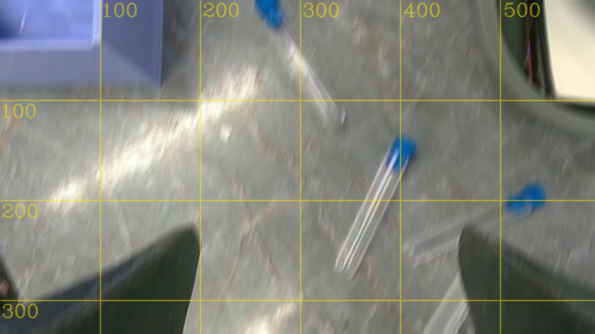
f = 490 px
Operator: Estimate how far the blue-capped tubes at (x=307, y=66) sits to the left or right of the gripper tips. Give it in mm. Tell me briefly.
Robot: The left/right gap between the gripper fingers and the blue-capped tubes at (x=307, y=66) measures 12mm left.
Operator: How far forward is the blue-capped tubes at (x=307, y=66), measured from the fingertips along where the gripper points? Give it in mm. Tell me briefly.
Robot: Looking down the gripper's axis, the fingertips are behind the blue-capped tubes at (x=307, y=66) by 156mm.
